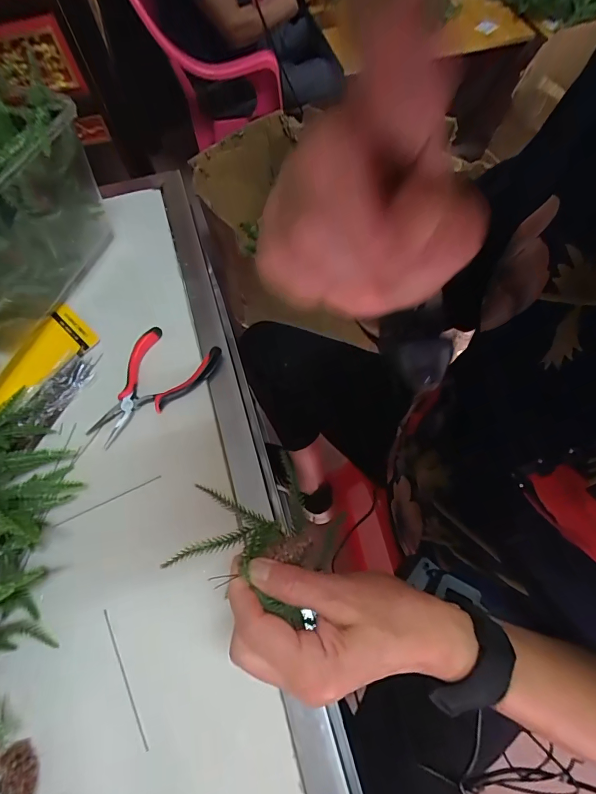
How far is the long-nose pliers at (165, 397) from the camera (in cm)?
38.2
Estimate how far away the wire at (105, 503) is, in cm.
34.9
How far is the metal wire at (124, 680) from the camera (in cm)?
29.1
